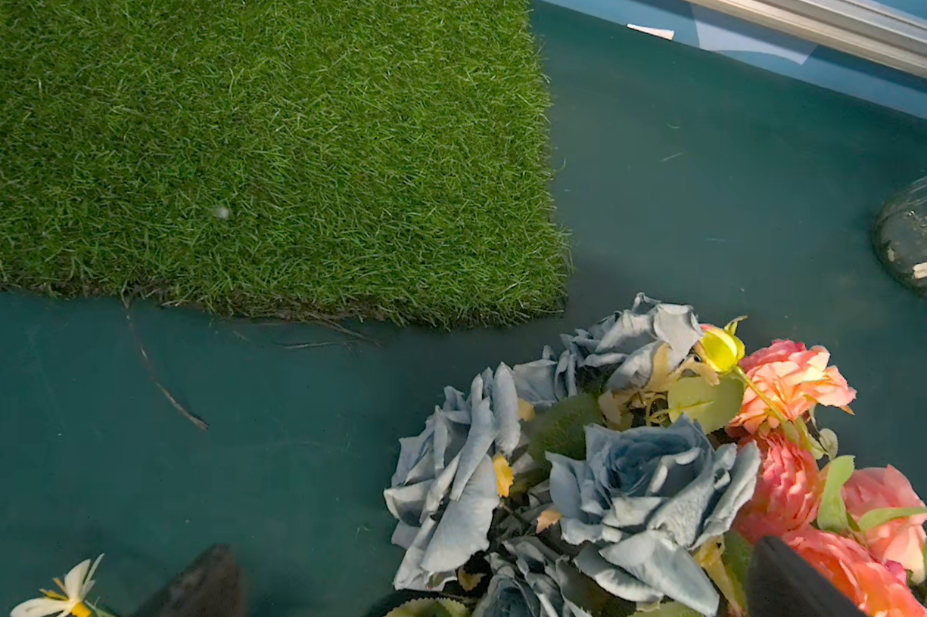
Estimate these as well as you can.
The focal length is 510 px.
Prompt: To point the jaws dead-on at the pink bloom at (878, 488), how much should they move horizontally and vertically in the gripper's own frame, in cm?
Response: 23.5 right / 16.9 down

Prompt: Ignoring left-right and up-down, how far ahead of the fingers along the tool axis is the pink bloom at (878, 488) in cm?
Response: 15.5

